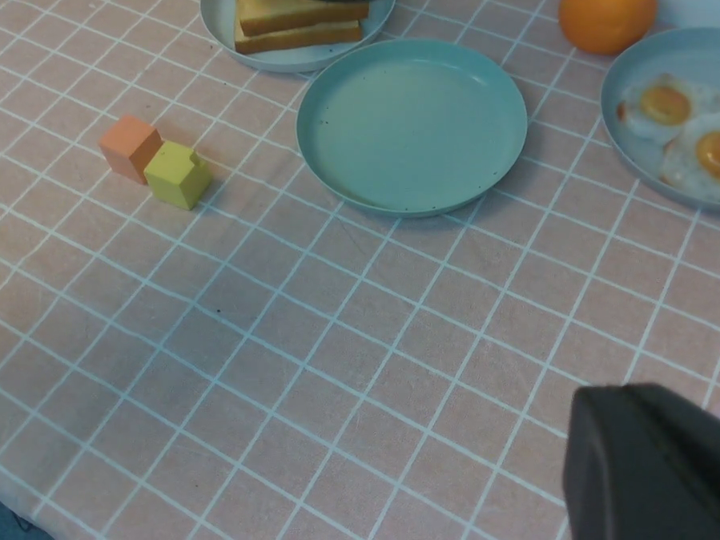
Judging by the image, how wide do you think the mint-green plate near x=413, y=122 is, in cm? 19.0
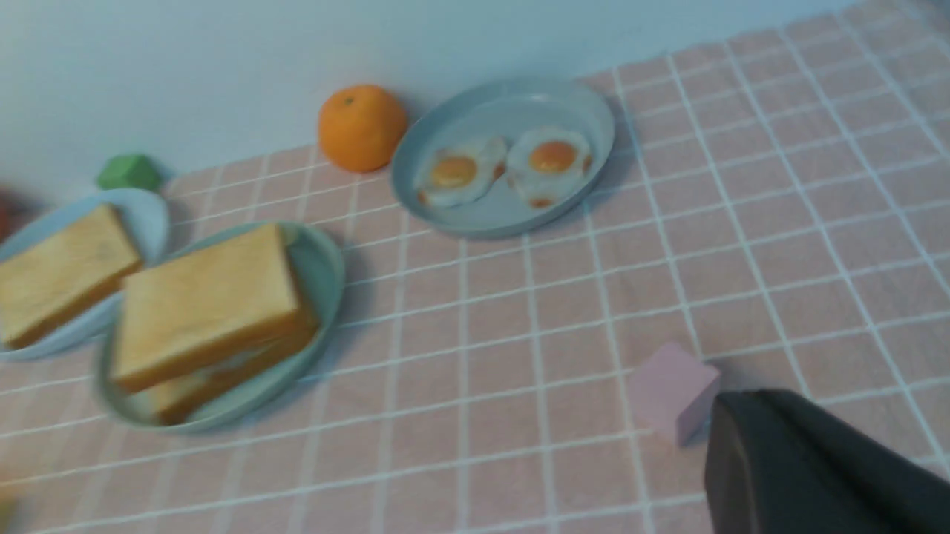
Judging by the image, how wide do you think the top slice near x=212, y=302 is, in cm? 12.2
